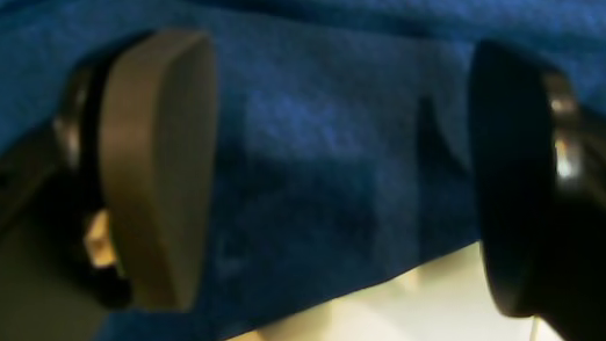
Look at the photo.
I need to know which is nearer the camera, the spot at x=181, y=323 or the spot at x=141, y=255.
The spot at x=141, y=255.

Tell me the distance from the camera to the spot at x=293, y=115. Answer in centimeters. Round it.
17 centimetres.

Depth comparison between the spot at x=347, y=93 and the spot at x=138, y=294: which is farther?
The spot at x=347, y=93.

Measure how far the spot at x=300, y=135 and the spot at x=347, y=93 are from each other. Answer in centimeters. Round it.
2 centimetres.

